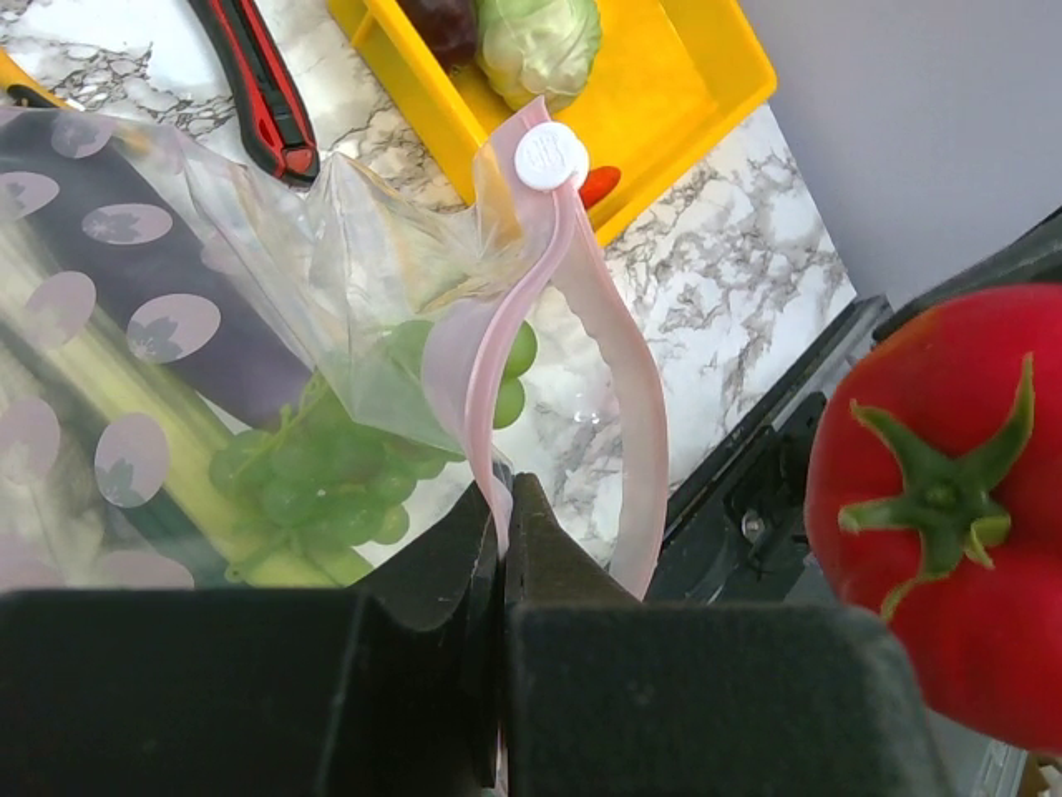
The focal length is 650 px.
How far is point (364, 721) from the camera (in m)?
0.04
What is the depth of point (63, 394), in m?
0.22
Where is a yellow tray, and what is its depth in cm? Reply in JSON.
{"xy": [684, 70], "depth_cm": 63.4}
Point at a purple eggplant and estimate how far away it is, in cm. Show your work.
Pixel: (108, 228)
Edges: (102, 308), (188, 227)
Span in pixels = √((188 − 102)² + (308 − 227)²) = 118 px
Physical span ≈ 4.1 cm
Depth = focal length × physical span / span in pixels = 650 × 4.1 / 118 = 22.6 cm
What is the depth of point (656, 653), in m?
0.03
